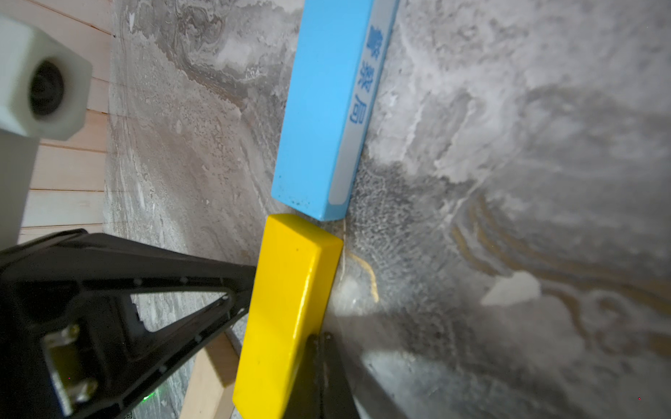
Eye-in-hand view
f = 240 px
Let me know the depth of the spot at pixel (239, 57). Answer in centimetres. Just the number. 13.0
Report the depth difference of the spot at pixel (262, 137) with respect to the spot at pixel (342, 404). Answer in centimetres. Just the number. 5.8
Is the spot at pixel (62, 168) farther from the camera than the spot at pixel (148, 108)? Yes.
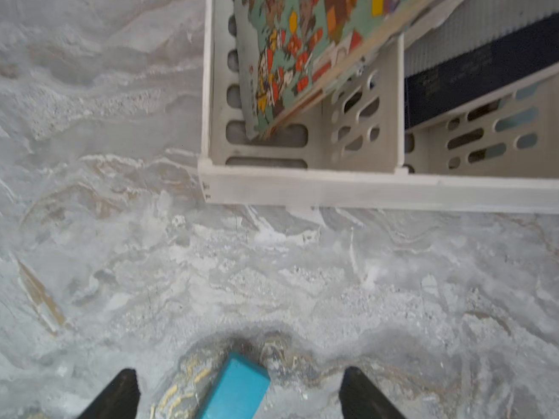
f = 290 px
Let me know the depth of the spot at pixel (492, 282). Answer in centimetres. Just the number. 23.9
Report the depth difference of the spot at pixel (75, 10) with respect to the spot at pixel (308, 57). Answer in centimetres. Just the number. 5.1
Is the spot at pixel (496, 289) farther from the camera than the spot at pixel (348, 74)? Yes.
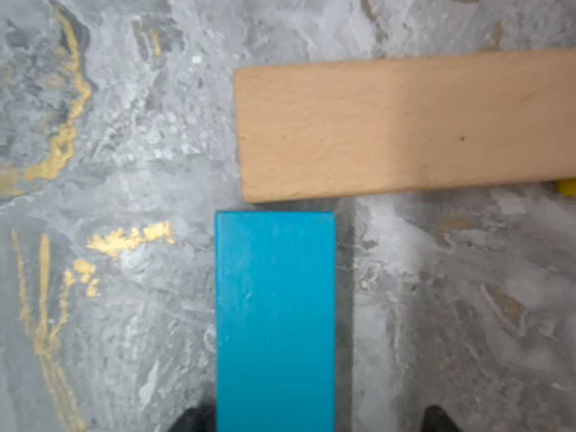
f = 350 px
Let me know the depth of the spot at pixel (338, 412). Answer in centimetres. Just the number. 9.7
